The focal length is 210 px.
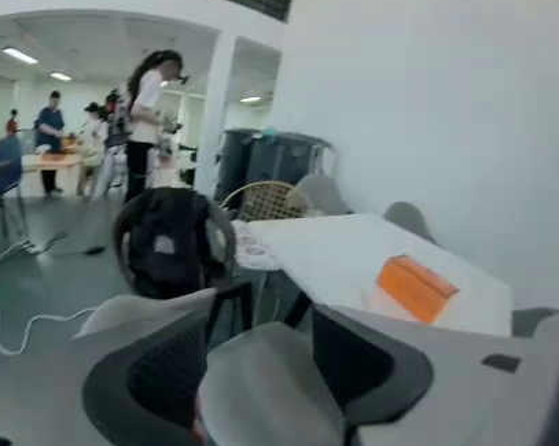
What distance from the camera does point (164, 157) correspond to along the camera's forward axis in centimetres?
145.0

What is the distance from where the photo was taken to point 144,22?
168.1cm

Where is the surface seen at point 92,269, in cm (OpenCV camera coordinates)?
(-127.5, 35.6, 110.2)

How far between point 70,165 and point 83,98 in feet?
10.813

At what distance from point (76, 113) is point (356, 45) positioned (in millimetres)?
5735

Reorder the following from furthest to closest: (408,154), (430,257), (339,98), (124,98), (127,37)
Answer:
(127,37) → (339,98) → (408,154) → (124,98) → (430,257)

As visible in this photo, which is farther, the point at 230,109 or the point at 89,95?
the point at 230,109

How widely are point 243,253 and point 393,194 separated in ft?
4.057

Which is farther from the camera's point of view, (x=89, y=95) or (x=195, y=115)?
(x=195, y=115)

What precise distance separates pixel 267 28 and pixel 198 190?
8.382 feet

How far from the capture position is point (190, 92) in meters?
5.236

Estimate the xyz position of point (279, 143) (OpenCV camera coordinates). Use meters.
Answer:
(0.008, -0.605, 1.509)

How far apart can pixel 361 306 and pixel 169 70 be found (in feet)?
5.258

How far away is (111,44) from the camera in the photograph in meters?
2.217

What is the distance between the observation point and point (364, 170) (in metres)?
1.711

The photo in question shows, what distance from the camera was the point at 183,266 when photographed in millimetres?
773

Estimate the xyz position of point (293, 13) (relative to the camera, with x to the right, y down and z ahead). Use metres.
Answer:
(0.289, -2.991, 2.148)

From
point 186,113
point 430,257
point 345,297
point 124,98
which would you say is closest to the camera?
point 345,297

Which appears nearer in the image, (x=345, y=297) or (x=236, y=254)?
(x=345, y=297)

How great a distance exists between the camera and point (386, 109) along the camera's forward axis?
1465mm

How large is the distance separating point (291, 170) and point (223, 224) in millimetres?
809

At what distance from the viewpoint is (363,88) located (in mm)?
1595

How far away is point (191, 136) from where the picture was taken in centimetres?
583.2
